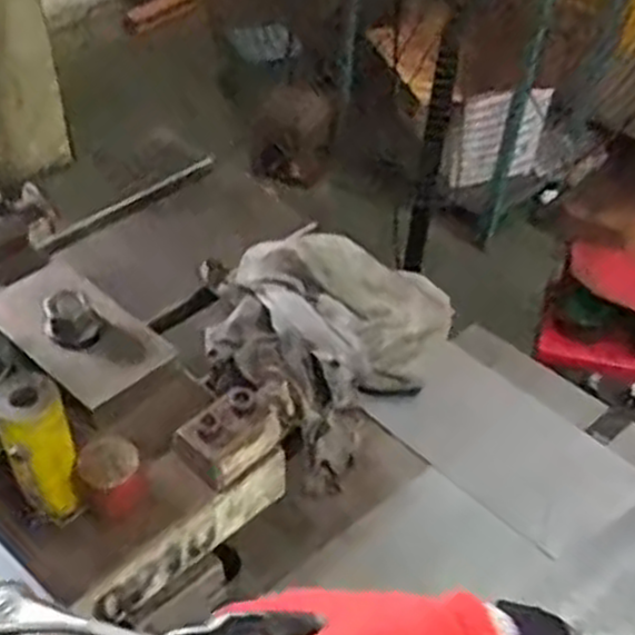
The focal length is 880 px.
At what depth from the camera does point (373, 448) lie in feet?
2.56

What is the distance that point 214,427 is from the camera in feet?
1.87

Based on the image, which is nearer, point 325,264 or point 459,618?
point 459,618

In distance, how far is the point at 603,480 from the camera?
29.84 inches

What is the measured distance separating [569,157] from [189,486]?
237.9 cm

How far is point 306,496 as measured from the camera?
73.0cm

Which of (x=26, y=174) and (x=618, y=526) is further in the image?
(x=26, y=174)

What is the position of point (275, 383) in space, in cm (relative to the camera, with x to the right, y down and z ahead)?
(-3.0, 4.7, 61.0)

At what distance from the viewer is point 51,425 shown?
0.53 meters

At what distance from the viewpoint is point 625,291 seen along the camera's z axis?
4.127 ft

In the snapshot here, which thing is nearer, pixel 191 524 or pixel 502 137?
pixel 191 524

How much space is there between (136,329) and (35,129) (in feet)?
1.60

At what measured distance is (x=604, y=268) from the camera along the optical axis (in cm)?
125.9

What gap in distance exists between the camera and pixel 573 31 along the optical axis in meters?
2.76

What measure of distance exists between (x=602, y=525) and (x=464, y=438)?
13.7cm

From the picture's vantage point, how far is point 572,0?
266.9 cm

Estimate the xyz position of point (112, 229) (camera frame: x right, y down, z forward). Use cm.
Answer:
(-22.7, -9.4, 98.3)

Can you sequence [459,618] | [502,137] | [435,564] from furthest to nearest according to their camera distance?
[502,137], [435,564], [459,618]

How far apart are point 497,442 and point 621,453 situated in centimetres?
10.9

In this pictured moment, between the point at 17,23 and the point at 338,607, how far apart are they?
2.611ft

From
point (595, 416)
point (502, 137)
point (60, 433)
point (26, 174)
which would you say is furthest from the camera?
point (502, 137)

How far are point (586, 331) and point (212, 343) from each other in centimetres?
60.1

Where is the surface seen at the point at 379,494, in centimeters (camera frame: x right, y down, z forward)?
(5.3, 15.2, 74.5)
